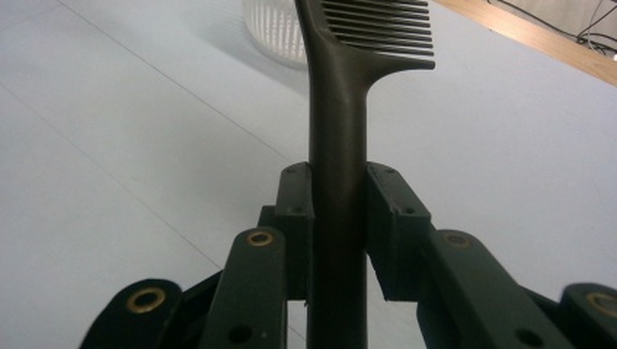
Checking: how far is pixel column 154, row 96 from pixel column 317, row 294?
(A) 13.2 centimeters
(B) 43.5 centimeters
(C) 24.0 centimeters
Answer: (C)
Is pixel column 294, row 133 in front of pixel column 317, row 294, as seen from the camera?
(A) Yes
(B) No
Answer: (B)
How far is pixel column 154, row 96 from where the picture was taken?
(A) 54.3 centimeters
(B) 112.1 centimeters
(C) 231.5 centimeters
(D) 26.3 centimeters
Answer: (D)
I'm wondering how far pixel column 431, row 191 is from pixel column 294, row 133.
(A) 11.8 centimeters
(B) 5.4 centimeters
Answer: (A)
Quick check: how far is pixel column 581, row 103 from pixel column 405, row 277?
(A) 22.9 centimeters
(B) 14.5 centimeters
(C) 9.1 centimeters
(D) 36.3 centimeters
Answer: (D)
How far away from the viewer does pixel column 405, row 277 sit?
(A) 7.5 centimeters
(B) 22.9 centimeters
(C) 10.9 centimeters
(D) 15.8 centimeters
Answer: (A)
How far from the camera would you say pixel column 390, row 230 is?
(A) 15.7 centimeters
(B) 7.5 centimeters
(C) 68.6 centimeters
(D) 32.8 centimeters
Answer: (B)
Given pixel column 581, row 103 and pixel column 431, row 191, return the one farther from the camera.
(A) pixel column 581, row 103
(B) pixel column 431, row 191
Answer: (A)
